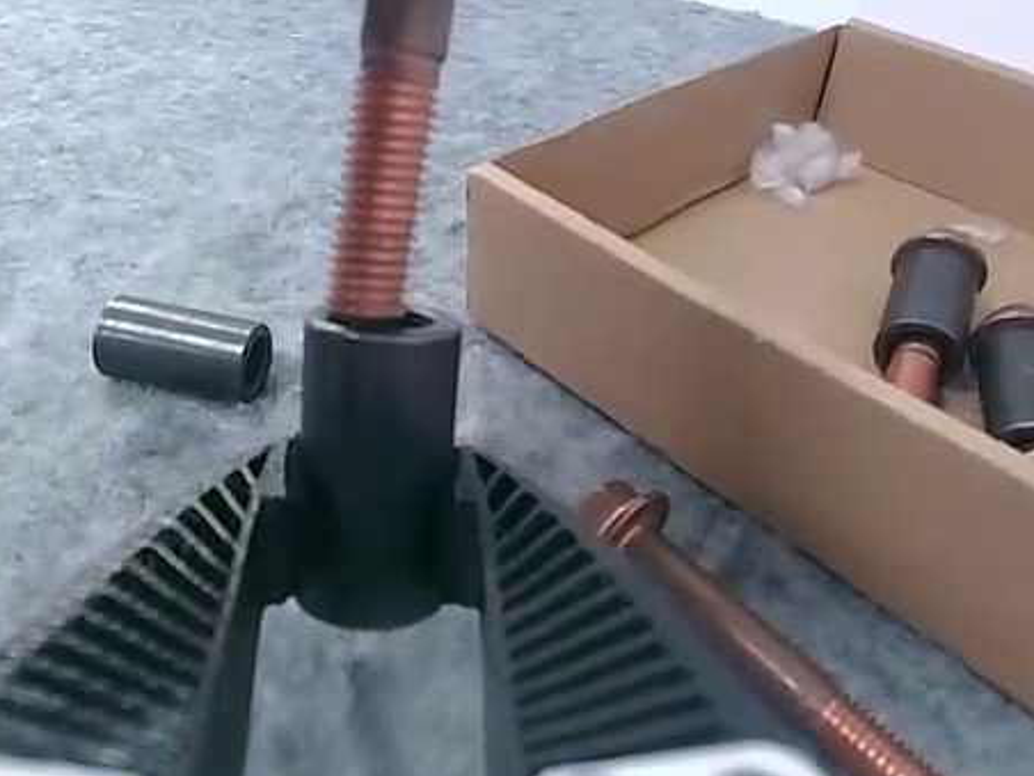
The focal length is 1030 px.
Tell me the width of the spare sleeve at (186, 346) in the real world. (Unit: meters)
About 0.016 m

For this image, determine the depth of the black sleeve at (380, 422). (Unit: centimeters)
About 11.4 cm

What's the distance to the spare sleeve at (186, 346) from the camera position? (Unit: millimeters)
About 206 mm

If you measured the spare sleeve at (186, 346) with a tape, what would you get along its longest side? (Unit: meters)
About 0.036 m

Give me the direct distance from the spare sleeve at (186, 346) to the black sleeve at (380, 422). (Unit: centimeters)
About 10.1 cm

